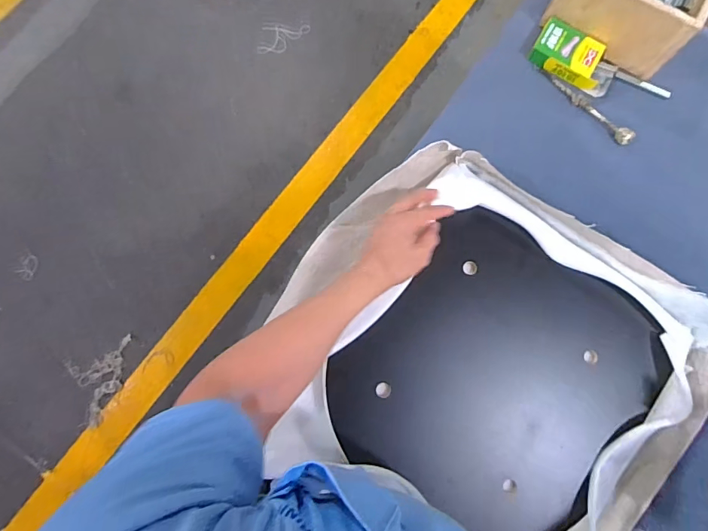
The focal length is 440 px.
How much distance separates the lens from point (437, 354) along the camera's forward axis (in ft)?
2.194

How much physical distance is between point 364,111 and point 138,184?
0.831 m

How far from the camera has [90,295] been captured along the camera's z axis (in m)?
1.483

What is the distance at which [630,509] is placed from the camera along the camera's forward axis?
0.627 meters

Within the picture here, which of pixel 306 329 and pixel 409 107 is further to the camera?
pixel 409 107

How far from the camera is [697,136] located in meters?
0.753

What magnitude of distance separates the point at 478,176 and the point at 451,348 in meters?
0.273

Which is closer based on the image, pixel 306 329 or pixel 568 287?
pixel 306 329

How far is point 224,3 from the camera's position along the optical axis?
1.652m

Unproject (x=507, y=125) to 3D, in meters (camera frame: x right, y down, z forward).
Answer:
(0.271, -0.248, 0.765)

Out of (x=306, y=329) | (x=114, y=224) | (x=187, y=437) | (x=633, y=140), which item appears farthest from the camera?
(x=114, y=224)

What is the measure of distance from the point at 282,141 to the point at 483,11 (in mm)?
927

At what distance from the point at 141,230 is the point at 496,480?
1.374 meters

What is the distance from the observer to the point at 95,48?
1545 mm

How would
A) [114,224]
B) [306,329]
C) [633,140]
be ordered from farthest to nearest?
1. [114,224]
2. [633,140]
3. [306,329]

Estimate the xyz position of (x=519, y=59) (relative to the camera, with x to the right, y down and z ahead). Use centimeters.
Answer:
(30.0, -37.4, 78.3)

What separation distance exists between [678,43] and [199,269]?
1390 mm

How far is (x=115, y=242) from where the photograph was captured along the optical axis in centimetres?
152.4

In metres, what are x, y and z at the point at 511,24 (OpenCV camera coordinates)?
(0.293, -0.449, 0.806)

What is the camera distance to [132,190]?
155.2 centimetres

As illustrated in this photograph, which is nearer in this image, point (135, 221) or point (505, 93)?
point (505, 93)

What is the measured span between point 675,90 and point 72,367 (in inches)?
68.03

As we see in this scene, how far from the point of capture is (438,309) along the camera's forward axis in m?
0.674
